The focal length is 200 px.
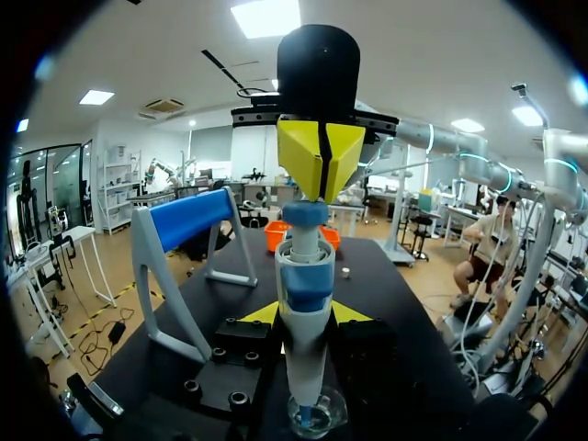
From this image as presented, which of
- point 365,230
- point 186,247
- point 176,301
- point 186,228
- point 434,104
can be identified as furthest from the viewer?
point 365,230

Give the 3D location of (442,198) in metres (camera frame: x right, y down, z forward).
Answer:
(3.569, -0.781, 4.028)

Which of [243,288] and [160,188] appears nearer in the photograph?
[243,288]

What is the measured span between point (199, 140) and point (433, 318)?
7044mm

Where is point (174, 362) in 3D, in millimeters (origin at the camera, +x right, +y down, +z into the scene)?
(-239, 247, 238)

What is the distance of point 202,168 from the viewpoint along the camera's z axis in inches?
216.71

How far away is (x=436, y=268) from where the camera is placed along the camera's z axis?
2262mm

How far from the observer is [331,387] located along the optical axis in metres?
0.244

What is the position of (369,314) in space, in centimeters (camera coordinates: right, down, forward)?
(16.6, 21.1, 43.1)

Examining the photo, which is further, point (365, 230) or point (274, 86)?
point (365, 230)

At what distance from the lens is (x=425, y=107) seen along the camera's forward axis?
2.671 meters

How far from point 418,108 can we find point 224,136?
5.318m

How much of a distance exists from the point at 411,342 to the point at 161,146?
6282 millimetres

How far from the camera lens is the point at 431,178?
5.196 m

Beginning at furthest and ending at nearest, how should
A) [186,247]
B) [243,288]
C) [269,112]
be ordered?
[186,247] → [243,288] → [269,112]

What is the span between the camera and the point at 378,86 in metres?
2.390

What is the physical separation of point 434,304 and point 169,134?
7019 millimetres

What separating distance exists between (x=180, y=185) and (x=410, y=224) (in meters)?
4.856

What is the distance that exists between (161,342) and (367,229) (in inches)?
162.28

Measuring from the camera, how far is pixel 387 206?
5447 millimetres

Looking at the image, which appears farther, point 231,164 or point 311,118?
point 231,164

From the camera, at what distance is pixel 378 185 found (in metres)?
5.325

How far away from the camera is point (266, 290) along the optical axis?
51.6 centimetres
